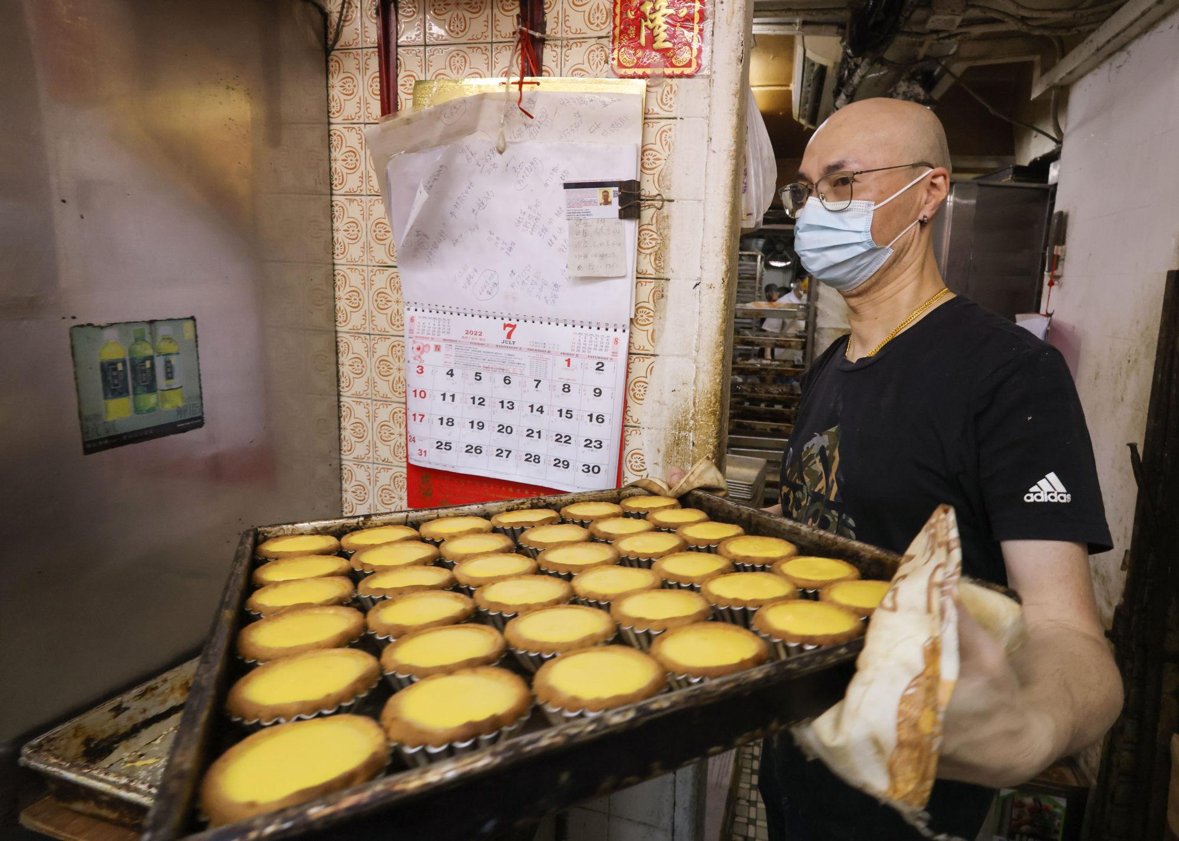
Q: I need the length of the blue surgical mask.
[1] 15.9 cm
[2] 9.9 cm
A: [1]
Q: Actual length of the man's glasses, please.
[1] 15.7 cm
[2] 30.7 cm
A: [1]
